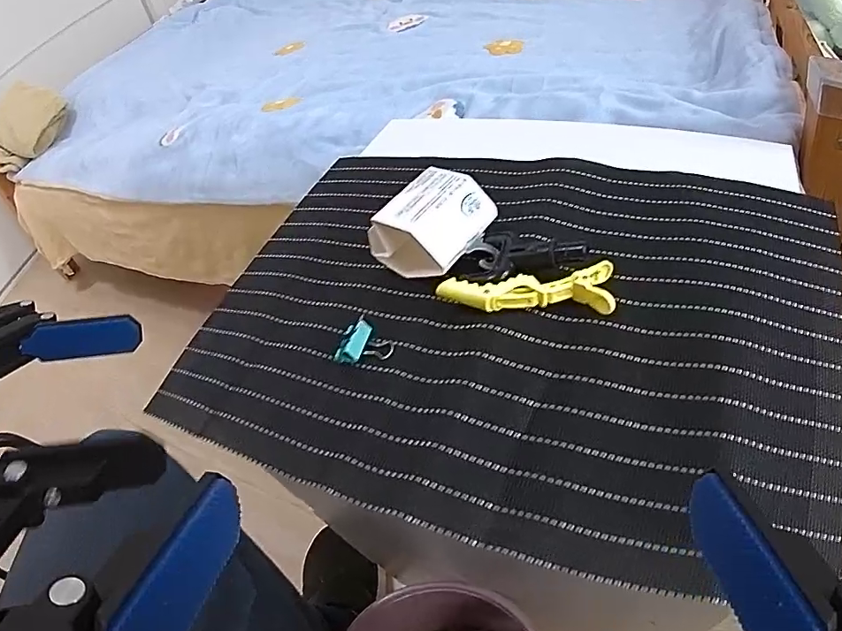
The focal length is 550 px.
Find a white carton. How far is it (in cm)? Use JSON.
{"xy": [431, 230], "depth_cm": 33.1}
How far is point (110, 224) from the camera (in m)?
0.98
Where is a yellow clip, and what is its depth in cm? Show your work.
Position in the image: (532, 292)
Edge pixels: (436, 287), (603, 287)
Size in pixels = 603 - 436 = 167 px
Actual size ~ 9.8 cm
Depth = focal length * actual size / size in pixels = 550 * 9.8 / 167 = 32.3 cm
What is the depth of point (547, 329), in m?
0.31
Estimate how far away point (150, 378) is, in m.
1.06
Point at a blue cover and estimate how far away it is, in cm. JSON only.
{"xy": [417, 35], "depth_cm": 92.0}
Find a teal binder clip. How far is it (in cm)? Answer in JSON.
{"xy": [357, 342], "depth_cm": 32.7}
